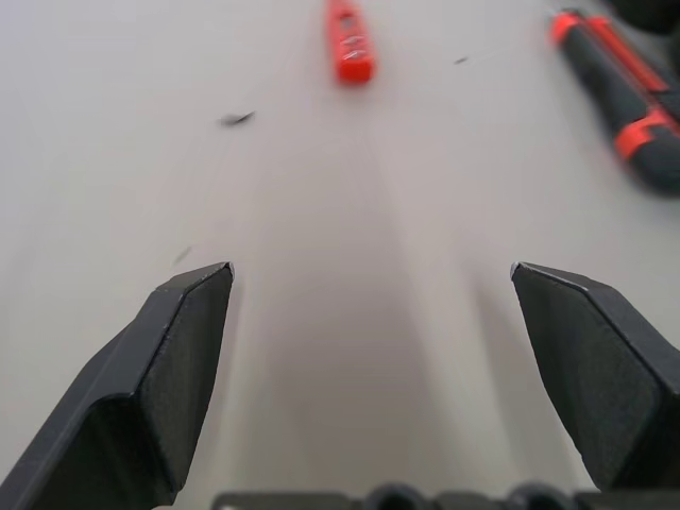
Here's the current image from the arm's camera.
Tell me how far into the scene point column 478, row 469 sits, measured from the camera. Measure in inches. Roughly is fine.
Approximately 4 inches
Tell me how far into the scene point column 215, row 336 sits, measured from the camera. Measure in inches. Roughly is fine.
Approximately 3 inches
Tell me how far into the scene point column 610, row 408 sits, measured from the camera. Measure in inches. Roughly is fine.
Approximately 3 inches
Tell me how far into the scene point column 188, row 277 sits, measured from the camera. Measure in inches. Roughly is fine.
Approximately 3 inches
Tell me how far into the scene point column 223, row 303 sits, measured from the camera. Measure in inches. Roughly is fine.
Approximately 4 inches
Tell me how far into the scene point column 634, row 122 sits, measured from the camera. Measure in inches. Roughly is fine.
Approximately 6 inches
